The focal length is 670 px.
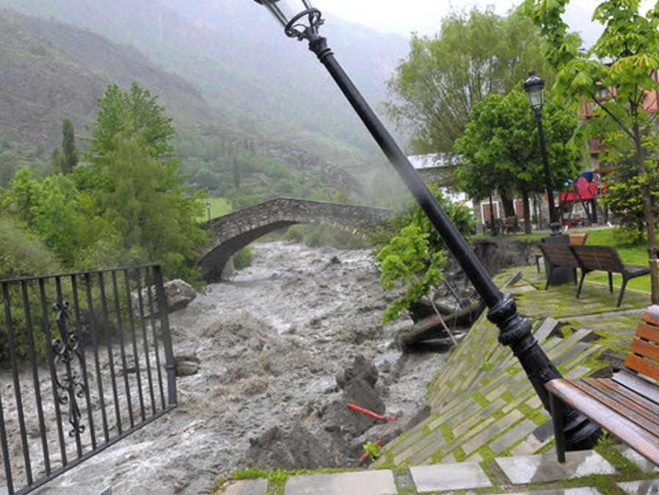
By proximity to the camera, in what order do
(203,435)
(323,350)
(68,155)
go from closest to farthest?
1. (203,435)
2. (323,350)
3. (68,155)

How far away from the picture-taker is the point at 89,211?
28.8m

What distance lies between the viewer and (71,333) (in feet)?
9.86

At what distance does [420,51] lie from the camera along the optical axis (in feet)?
95.3

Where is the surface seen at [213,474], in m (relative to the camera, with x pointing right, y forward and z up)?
(-1.52, 8.72, -2.96)

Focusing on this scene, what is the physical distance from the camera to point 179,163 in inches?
1253

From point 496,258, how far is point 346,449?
1494 centimetres

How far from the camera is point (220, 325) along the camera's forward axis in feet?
70.9

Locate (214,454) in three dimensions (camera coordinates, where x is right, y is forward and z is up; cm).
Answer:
(-164, 956, -296)

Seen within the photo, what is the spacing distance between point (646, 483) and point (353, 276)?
30525 millimetres

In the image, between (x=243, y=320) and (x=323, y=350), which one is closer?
(x=323, y=350)

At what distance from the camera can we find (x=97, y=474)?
8.98 m

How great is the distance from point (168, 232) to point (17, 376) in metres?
26.5

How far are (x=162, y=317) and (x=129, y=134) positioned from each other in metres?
29.3

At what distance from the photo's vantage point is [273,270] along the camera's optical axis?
143 ft

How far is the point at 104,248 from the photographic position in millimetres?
24972

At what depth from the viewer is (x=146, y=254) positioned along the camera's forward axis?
1113 inches

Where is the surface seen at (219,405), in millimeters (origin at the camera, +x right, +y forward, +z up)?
(-2048, 12399, -2927)

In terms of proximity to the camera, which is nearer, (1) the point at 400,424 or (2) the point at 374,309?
(1) the point at 400,424

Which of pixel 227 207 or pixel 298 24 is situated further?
pixel 227 207

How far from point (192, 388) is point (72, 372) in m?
11.7

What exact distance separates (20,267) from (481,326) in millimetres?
14951

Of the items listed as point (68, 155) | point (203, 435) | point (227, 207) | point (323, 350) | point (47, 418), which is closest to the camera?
point (203, 435)
